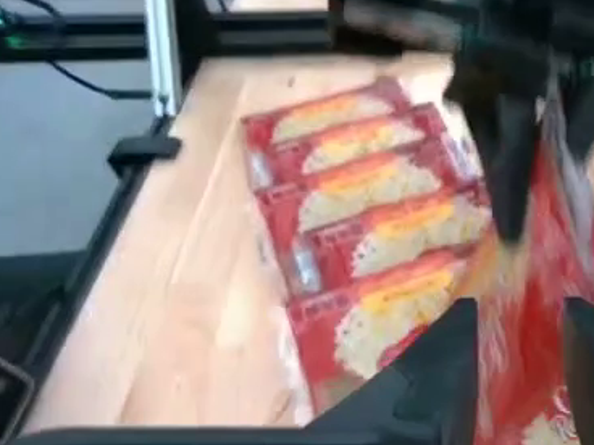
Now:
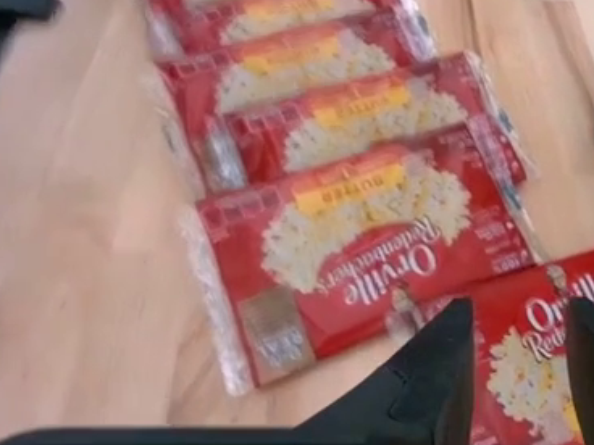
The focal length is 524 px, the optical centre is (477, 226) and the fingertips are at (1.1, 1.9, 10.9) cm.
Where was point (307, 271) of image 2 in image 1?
[369, 360]
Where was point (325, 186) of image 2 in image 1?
[385, 288]
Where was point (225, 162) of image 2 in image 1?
[305, 271]
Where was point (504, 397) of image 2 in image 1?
out of view
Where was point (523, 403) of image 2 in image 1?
out of view
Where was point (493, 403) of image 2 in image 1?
out of view
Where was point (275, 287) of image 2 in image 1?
[343, 373]
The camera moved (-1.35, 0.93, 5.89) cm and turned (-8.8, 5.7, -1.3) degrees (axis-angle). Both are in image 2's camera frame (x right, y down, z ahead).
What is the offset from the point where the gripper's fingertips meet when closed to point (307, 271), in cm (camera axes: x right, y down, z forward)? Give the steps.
In image 1: (369, 360)
Lens distortion: small
With the camera's turn undone = (369, 360) rotated by (8.8, -5.7, 1.3) degrees = (315, 276)
Disparity in x = 315 - 307 = 8 px, too small to triangulate
Estimated depth: about 26.7 cm
Right of the camera = (x - centre x) * depth / focal length = (307 - 477) * 26.7 / 524 = -8.7 cm
Down from the camera = (y - centre y) * depth / focal length = (271 - 226) * 26.7 / 524 = 2.3 cm
From the fingertips = (right, down, depth) - fingertips = (-8.7, 2.3, 26.7) - (1.1, 1.9, 10.9) = (-9.8, 0.4, 15.8) cm
Between the fingers? no
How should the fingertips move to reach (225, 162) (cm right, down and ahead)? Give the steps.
In image 1: (305, 271)
Lens distortion: small
With the camera's turn undone = (305, 271) rotated by (8.8, -5.7, 1.3) degrees = (245, 186)
Disparity in y = 186 - 162 = 24 px
Pixels from centre = 186 - 226 = -40 px
Depth = (focal length * move down - pixels from centre * move ahead) / disparity = (524 * 0.93 - (-40) * 5.89) / 24 = (487.32 - (-235.6)) / 24 = 722.92 / 24 = 30.1 cm
Right of the camera = (x - centre x) * depth / focal length = (225 - 477) * 30.1 / 524 = -14.5 cm
Down from the camera = (y - centre y) * depth / focal length = (162 - 226) * 30.1 / 524 = -3.7 cm
From the fingertips = (right, down, depth) - fingertips = (-14.5, -3.7, 30.1) - (1.1, 1.9, 10.9) = (-15.6, -5.6, 19.2) cm
Between the fingers? no
